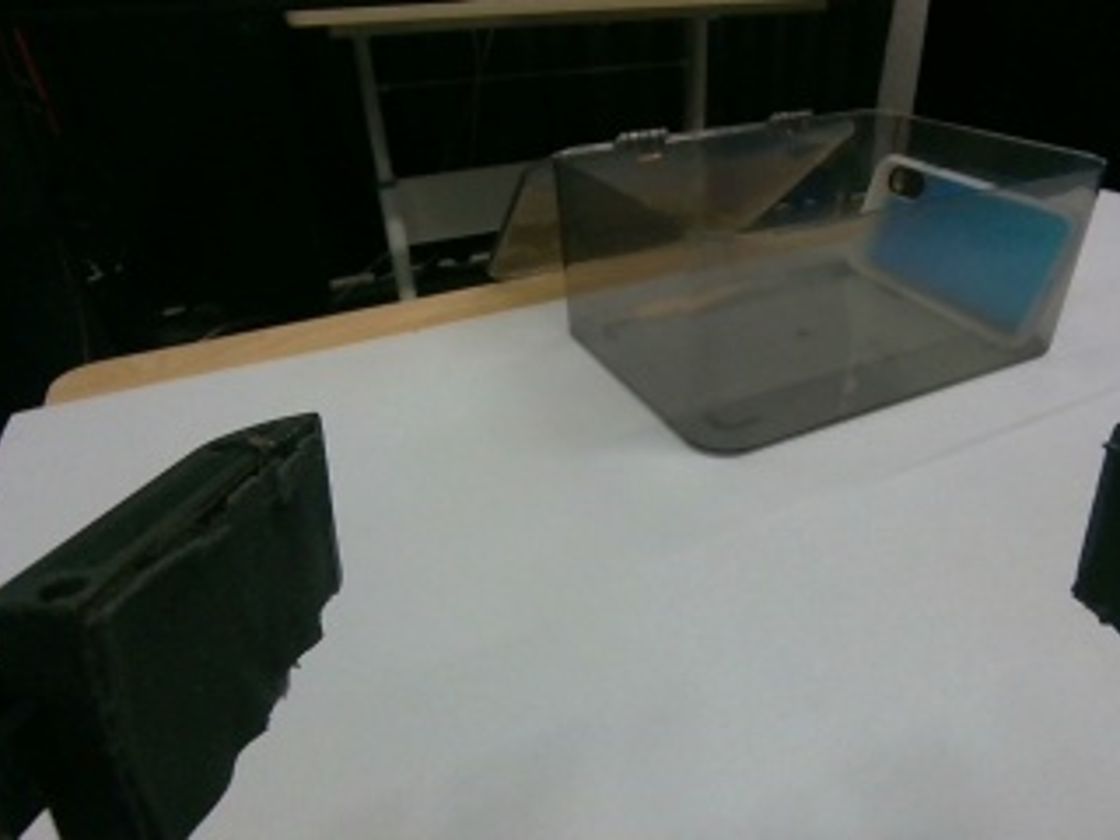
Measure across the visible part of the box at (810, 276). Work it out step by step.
Physical size ≈ 25.8 cm
Endpoints: (567, 306), (1078, 245)
Size in pixels = √((1078 − 567)² + (306 − 245)²) = 515 px
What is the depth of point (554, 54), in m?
1.823
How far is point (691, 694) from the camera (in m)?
0.226
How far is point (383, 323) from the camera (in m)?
0.492
